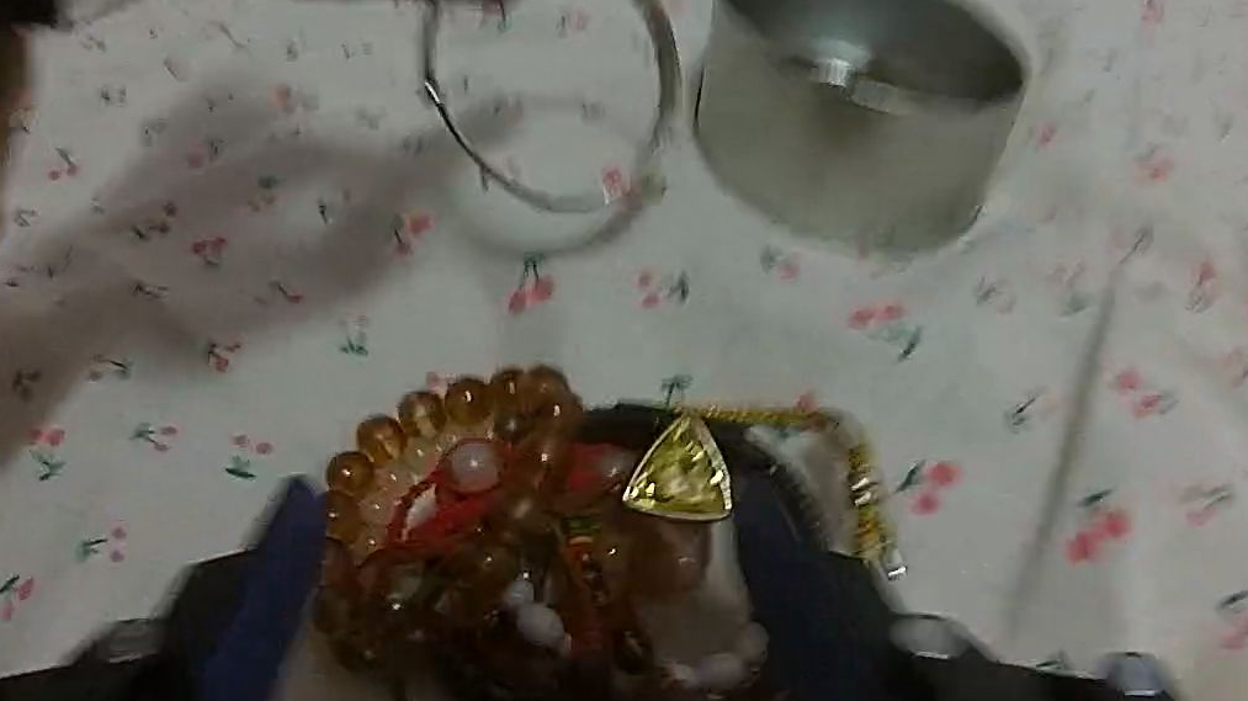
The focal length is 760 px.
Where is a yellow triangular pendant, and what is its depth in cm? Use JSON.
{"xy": [678, 479], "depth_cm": 13.7}
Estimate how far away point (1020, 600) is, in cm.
12.7
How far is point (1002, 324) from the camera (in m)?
0.168
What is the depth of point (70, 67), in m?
0.312
